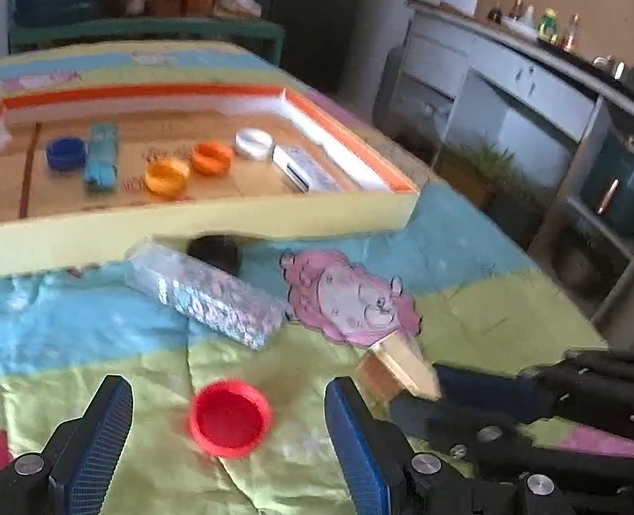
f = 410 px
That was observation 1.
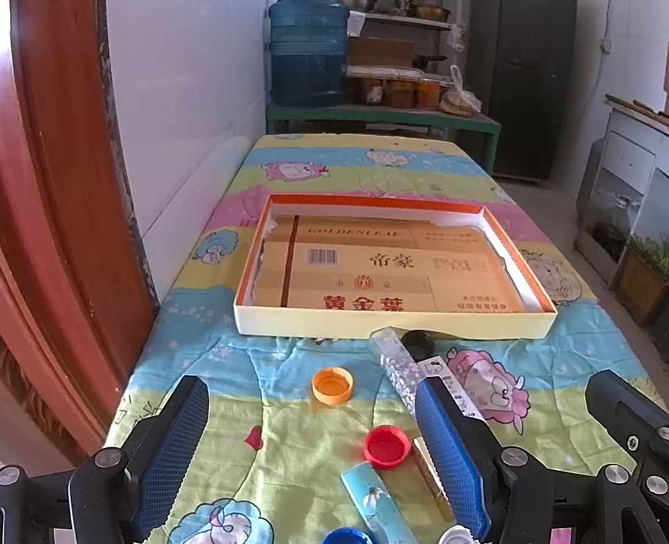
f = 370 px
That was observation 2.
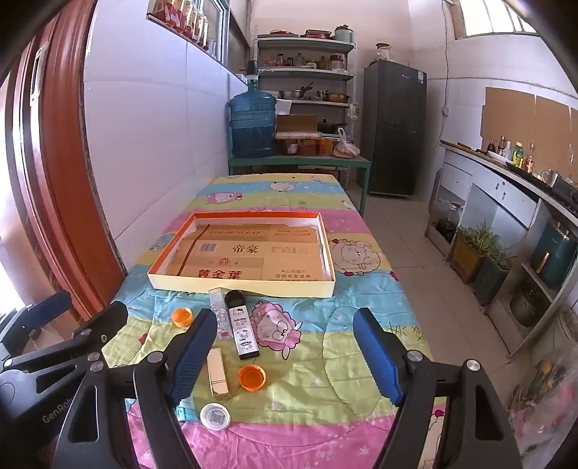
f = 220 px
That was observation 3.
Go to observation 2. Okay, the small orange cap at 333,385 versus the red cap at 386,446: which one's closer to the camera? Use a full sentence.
Between the red cap at 386,446 and the small orange cap at 333,385, the nearer to the camera turns out to be the red cap.
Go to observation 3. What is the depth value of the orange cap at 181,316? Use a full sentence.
The camera depth at the orange cap at 181,316 is 11.2 inches.
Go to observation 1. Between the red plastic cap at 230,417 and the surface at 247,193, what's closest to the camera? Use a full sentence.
Out of the red plastic cap at 230,417 and the surface at 247,193, closest to the camera is the red plastic cap at 230,417.
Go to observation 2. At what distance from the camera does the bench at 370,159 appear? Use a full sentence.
The distance between the lens and the bench at 370,159 is 29.0 inches.
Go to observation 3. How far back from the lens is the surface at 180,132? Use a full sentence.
Measured from the camera, the surface at 180,132 is 21.6 inches away.
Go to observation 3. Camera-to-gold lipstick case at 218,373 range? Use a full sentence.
The estimated depth of the gold lipstick case at 218,373 from the camera is 8.2 inches.
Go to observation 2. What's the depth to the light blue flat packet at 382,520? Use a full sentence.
The distance between the lens and the light blue flat packet at 382,520 is 7.4 inches.
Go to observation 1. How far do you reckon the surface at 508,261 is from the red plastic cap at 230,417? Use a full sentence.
The Euclidean distance from the surface at 508,261 to the red plastic cap at 230,417 measures 10.7 inches.
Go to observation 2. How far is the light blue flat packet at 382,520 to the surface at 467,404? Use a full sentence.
The segment joining the light blue flat packet at 382,520 and the surface at 467,404 has a length of 4.4 inches.
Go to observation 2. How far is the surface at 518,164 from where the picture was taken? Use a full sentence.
The surface at 518,164 sits 86.0 inches from the camera.
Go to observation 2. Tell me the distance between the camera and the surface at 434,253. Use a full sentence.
The depth of the surface at 434,253 is 17.1 inches.
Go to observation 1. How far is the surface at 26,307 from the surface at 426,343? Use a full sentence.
The surface at 26,307 and the surface at 426,343 are 8.3 inches apart.
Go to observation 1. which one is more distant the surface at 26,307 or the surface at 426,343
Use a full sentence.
Depth comparison of the surface at 26,307 and the surface at 426,343: the farther is the surface at 426,343.
